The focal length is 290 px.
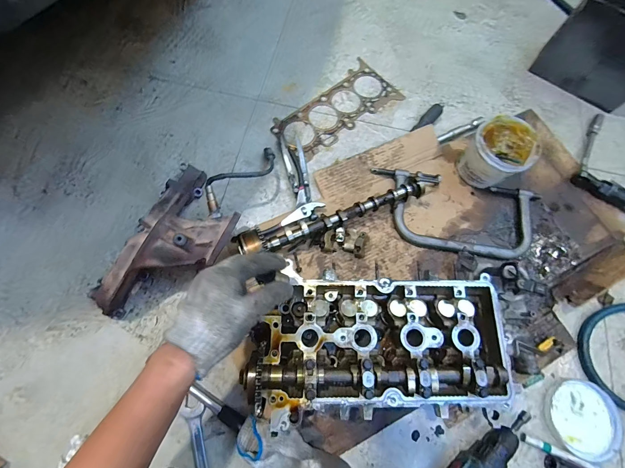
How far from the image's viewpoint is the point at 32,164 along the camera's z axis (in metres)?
0.600

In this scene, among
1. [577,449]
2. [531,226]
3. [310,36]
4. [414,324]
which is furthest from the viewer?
[310,36]

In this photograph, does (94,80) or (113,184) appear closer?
(113,184)

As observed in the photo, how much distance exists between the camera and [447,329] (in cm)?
43.0

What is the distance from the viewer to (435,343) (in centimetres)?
41.2

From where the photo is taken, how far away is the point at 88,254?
0.551 metres

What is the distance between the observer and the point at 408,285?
0.433 m

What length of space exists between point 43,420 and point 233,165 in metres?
0.550

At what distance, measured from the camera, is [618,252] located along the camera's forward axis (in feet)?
1.948

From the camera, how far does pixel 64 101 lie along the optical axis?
26.56 inches

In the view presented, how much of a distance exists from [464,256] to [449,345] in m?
0.195

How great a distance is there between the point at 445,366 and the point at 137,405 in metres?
0.391

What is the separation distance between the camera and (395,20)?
817 millimetres

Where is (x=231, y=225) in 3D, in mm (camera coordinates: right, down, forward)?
(-136, -15, 481)

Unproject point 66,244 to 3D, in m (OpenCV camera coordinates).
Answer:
(-0.475, 0.019, 0.553)

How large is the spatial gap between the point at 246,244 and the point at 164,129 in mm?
379

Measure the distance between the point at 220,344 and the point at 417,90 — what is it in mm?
745

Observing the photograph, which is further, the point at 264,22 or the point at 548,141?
the point at 264,22

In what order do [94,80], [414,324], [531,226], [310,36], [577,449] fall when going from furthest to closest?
[310,36] > [94,80] > [531,226] > [577,449] > [414,324]

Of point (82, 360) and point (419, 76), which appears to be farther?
point (419, 76)

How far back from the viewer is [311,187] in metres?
0.617

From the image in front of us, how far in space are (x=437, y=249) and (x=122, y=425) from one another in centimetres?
55.8

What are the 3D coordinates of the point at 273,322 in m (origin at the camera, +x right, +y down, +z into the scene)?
(-0.055, 0.126, 0.410)
